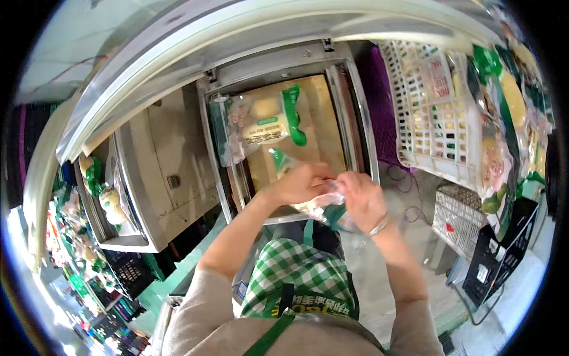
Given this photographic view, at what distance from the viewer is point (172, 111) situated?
1.579 feet

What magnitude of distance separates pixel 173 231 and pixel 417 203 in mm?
1406

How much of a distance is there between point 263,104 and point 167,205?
37.9 cm

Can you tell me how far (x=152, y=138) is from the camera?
0.388 meters

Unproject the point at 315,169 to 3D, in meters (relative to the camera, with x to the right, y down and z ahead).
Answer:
(0.060, -0.012, 0.326)

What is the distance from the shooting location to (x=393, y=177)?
0.994 metres

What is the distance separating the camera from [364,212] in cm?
27.2

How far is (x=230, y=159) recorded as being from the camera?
19.50 inches

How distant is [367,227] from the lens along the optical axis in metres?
0.277

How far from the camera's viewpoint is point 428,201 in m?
1.042

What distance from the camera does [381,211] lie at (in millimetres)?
272

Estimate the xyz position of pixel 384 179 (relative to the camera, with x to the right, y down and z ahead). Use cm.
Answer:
(61.6, 1.9, 97.5)

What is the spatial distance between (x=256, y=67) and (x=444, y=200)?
1394 mm

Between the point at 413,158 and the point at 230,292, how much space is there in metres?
0.505

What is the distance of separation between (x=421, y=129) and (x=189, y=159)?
0.659 meters

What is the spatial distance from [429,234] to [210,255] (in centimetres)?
159.8

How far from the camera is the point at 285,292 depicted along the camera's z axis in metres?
0.403

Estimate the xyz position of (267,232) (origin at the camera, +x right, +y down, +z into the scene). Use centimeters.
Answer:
(-9.1, 36.7, 115.7)
